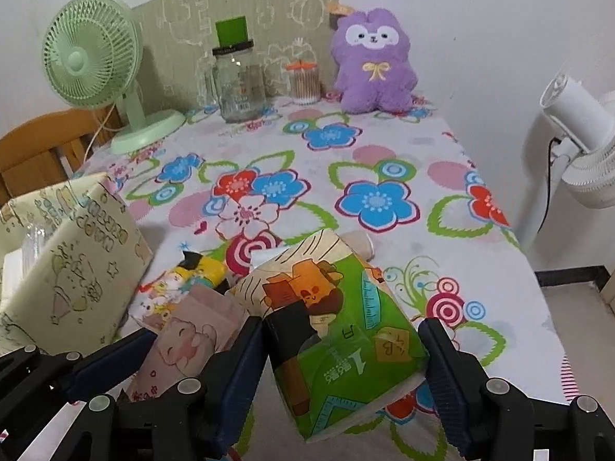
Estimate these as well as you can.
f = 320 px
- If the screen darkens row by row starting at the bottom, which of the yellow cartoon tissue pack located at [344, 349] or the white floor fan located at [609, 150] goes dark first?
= the yellow cartoon tissue pack
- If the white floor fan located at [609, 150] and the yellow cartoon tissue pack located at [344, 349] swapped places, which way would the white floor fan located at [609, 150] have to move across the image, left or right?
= left
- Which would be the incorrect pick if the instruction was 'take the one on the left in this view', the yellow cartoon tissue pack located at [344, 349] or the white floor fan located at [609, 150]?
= the white floor fan
